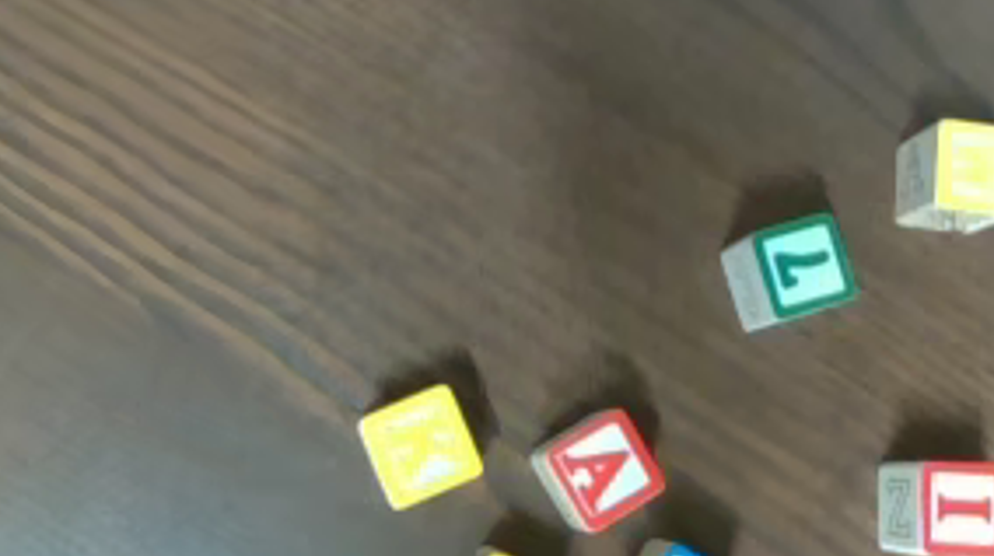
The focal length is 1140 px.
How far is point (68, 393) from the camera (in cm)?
36.6
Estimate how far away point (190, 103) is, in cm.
38.0
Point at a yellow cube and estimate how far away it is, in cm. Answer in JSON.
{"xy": [418, 442], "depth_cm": 34.8}
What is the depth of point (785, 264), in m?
0.368
